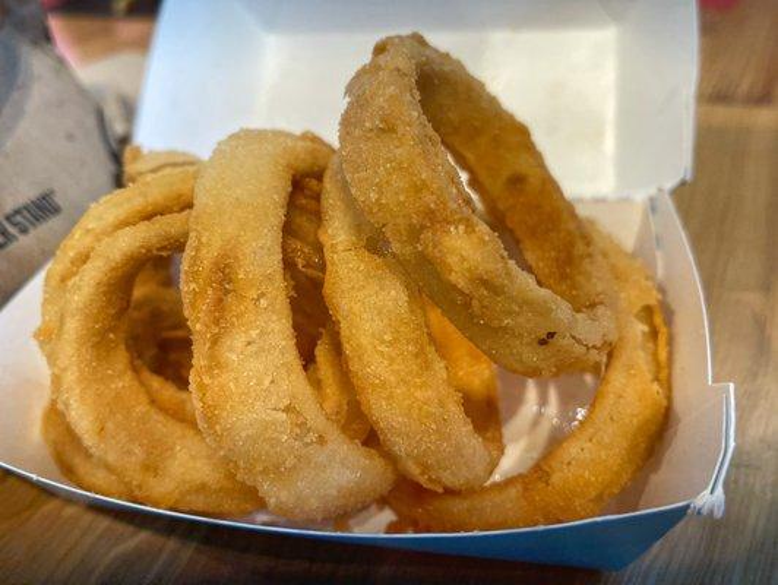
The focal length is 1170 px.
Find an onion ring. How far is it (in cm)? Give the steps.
Pixel: (263, 335)
Endpoints: (225, 139), (299, 516)
Size in the image = √((299 - 225)² + (516 - 139)²) = 384 px
True size ≈ 7.3 cm
Depth = focal length · true size / size in the image = 1170 · 7.3 / 384 = 22.2 cm
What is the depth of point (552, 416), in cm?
27.2
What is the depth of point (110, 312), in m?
0.250
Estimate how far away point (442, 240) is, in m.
0.209
